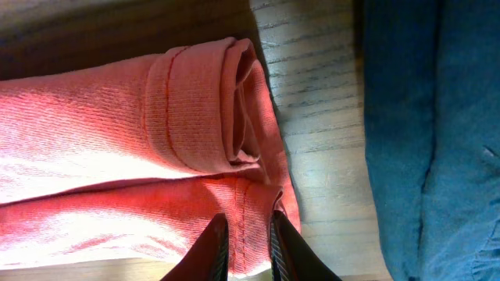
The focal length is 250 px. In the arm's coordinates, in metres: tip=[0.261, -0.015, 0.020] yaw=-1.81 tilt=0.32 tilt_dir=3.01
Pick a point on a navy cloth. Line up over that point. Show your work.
Navy cloth: at (433, 38)
Going straight down, the gripper lands at: (247, 232)
Gap right in the picture: about 0.038 m
Gap up in the picture: about 0.070 m
Picture right, in the arm's axes = (cos(yaw), sin(yaw)) = (cos(-1.81), sin(-1.81)) = (-0.237, -0.972)
Picture up, in the arm's axes = (-sin(yaw), cos(yaw)) = (0.972, -0.237)
Move = gap right * picture right + gap up * picture up = 0.038 * (-0.237, -0.972) + 0.070 * (0.972, -0.237) = (0.059, -0.054) m
New position = tip + move = (0.261, -0.015) + (0.059, -0.054) = (0.320, -0.069) m
Length of the move = sqrt(0.059^2 + (-0.054)^2) = 0.080 m
Lined up before moving (within 0.02 m)? 0.080 >= 0.02, so no
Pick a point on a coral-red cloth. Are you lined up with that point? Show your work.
Coral-red cloth: at (160, 119)
Going straight down, the gripper lands at: (247, 232)
Gap right in the picture: about -0.020 m
Gap up in the picture: about 0.053 m
Picture right, in the arm's axes = (cos(yaw), sin(yaw)) = (cos(-1.81), sin(-1.81)) = (-0.237, -0.972)
Picture up, in the arm's axes = (-sin(yaw), cos(yaw)) = (0.972, -0.237)
Move = gap right * picture right + gap up * picture up = -0.020 * (-0.237, -0.972) + 0.053 * (0.972, -0.237) = (0.056, 0.007) m
New position = tip + move = (0.261, -0.015) + (0.056, 0.007) = (0.317, -0.008) m
Length of the move = sqrt(0.056^2 + 0.007^2) = 0.056 m
Lined up (within 0.02 m)? 0.056 >= 0.02, so no
